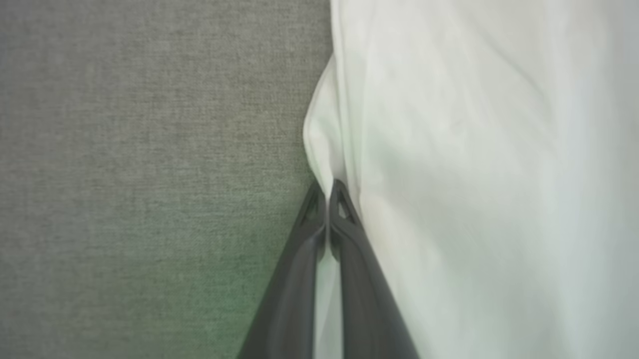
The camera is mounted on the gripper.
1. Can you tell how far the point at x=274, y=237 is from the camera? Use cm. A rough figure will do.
10 centimeters.
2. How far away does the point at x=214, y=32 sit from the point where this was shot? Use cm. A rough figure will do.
10 centimeters.
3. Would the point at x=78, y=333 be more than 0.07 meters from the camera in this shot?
Yes.
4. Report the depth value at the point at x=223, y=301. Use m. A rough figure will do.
0.10 meters.
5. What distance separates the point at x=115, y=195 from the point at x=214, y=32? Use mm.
75 millimeters.
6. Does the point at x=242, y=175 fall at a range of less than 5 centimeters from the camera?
No.
